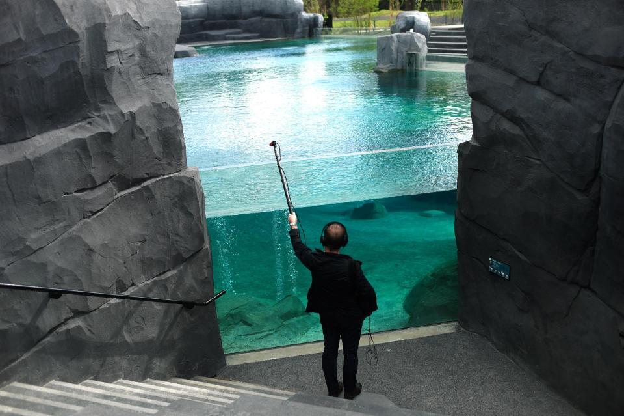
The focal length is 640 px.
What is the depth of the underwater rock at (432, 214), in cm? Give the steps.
Endpoints: (418, 215), (446, 213)
Real size ≈ 32.4 cm
Size in pixels = sqrt((446 - 418)^2 + (215 - 213)^2) = 28 px
Distance = focal length * real size / size in pixels = 640 * 32.4 / 28 = 740.6 cm
